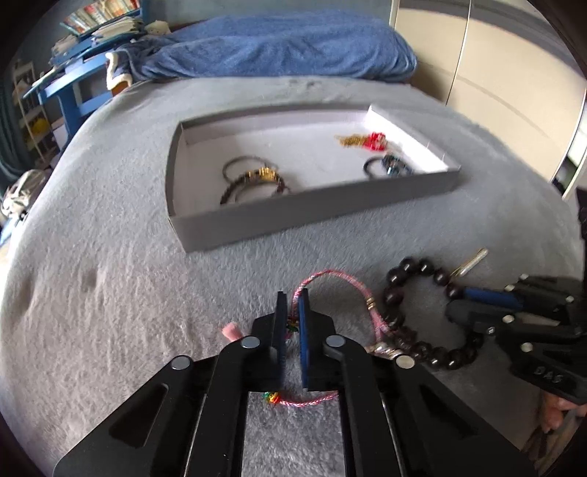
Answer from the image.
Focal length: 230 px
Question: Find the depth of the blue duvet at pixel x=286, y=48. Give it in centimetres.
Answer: 65.4 centimetres

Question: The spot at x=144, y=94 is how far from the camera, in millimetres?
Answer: 477 millimetres

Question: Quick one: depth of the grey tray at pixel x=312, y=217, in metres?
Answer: 0.166 metres

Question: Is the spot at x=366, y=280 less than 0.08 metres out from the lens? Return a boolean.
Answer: false

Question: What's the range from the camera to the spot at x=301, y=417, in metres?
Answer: 0.088 metres

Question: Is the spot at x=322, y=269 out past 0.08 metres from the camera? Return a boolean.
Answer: true

